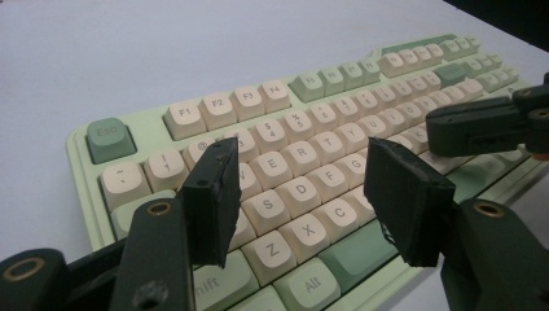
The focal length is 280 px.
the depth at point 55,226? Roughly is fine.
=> The depth is 14 centimeters.
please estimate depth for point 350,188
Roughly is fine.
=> Roughly 15 centimeters.
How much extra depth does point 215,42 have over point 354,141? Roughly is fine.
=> 11 centimeters more distance.
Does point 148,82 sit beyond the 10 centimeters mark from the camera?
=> yes
